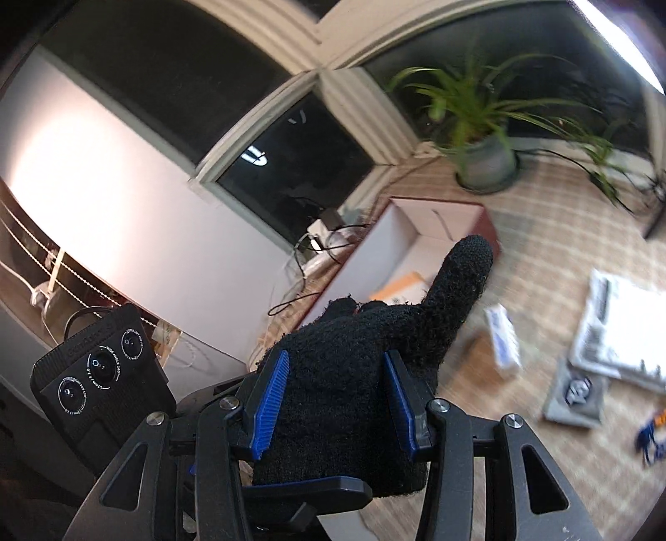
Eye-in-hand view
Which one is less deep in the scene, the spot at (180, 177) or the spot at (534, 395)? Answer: The spot at (534, 395).
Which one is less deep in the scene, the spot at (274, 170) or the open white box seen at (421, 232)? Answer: The open white box seen at (421, 232).
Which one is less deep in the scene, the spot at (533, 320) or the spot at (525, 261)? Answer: The spot at (533, 320).
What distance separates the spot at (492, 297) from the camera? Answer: Approx. 309 mm.
